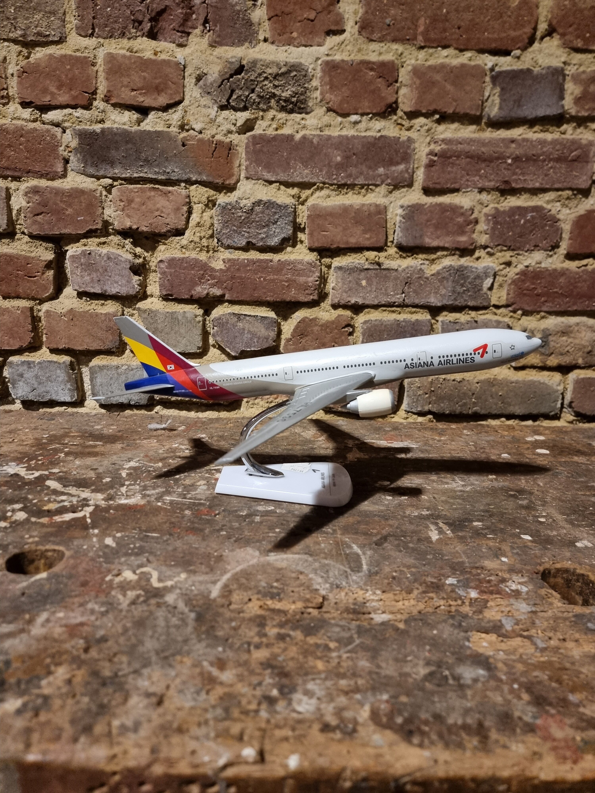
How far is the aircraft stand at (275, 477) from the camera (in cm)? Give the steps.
Endpoints: (214, 490), (352, 489)
Physical size ~ 11.2 cm
Apparent size = sqrt((352 - 214)**2 + (490 - 489)**2) = 138 px
Focal length ~ 550 px
Distance from the camera = focal length * physical size / apparent size = 550 * 11.2 / 138 = 44.6 cm
